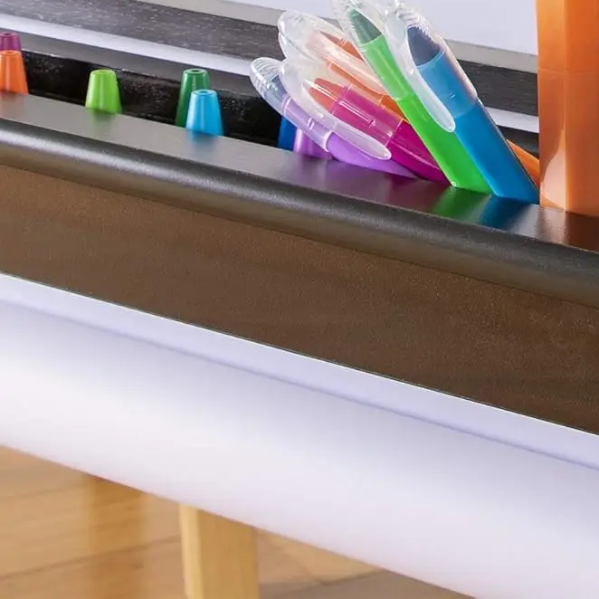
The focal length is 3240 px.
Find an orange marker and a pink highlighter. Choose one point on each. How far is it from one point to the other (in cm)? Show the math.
Orange marker: pixel (572, 85), depth ~ 120.9 cm
Pink highlighter: pixel (358, 118), depth ~ 126.9 cm
Difference in the image plane ~ 8.7 cm
Depth difference = 126.9 - 120.9 = 6.0 cm
Total distance = sqrt(difference in the image plane**2 + depth difference**2) = sqrt(8.7**2 + 6.0**2) = 10.6 cm
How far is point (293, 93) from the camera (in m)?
1.270
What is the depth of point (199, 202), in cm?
127.6
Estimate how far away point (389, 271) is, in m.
1.249
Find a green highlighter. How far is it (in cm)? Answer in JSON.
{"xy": [398, 88], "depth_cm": 121.6}
